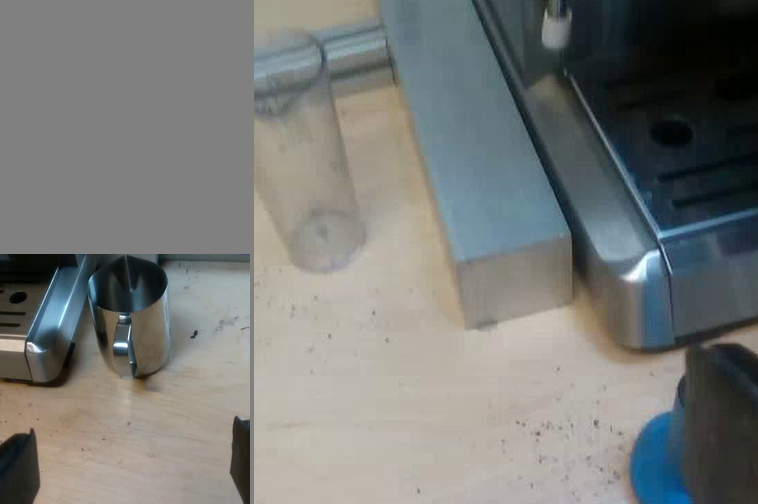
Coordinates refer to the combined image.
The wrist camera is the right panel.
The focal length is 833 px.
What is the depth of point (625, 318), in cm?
34.7
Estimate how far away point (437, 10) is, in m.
0.466
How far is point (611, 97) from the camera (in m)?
0.390
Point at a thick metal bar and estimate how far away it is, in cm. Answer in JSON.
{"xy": [462, 131], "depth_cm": 39.9}
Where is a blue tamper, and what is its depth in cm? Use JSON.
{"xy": [658, 476], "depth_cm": 31.6}
